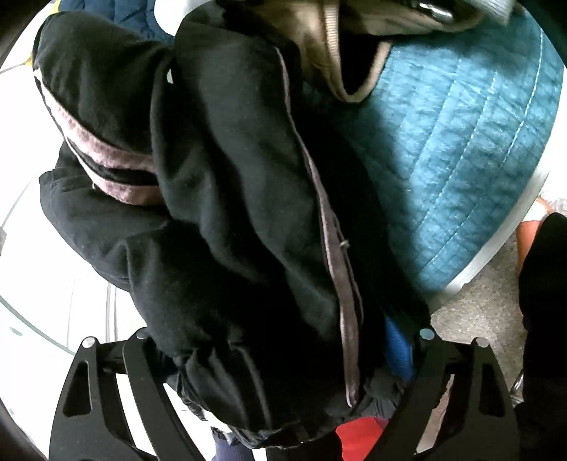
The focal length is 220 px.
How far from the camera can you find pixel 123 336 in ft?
2.95

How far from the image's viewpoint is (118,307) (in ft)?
3.54

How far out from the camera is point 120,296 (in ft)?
3.83
